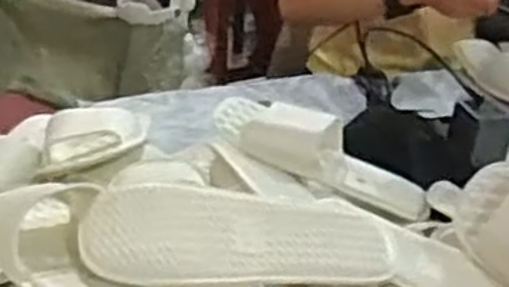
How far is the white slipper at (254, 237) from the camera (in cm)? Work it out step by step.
Edges: (77, 237), (386, 237)
Physical size across the view: about 26.3 cm
Size in the image = 386 - 77 = 309 px
Focal length: about 870 px
Depth = focal length * physical size / size in the image = 870 * 26.3 / 309 = 74.0 cm
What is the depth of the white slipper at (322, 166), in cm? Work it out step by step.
Edges: (214, 112), (429, 209)
Physical size across the view: about 23.8 cm
Size in the image = sqrt((429 - 214)^2 + (209 - 112)^2) = 236 px
Depth = focal length * physical size / size in the image = 870 * 23.8 / 236 = 87.7 cm
